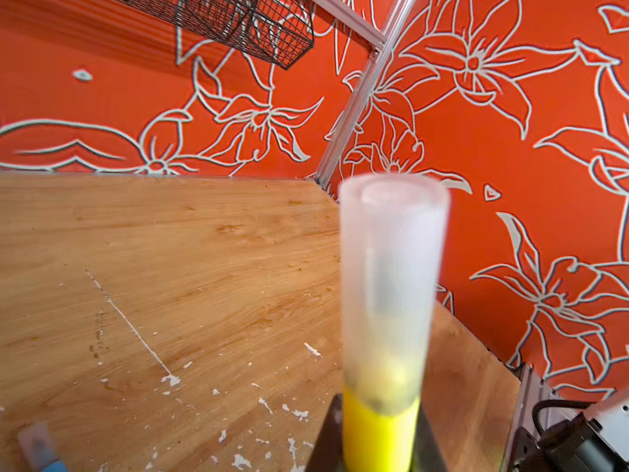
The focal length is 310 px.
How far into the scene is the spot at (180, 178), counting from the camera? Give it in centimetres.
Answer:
About 65.7 centimetres.
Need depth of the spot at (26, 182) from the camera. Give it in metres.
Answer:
Maybe 0.497 metres.
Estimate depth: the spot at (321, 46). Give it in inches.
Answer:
Looks like 27.8 inches.
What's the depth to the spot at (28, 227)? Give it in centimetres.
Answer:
Maybe 44.1 centimetres.
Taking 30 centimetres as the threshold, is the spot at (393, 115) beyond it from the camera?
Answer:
yes
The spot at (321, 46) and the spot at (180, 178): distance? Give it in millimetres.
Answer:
407 millimetres
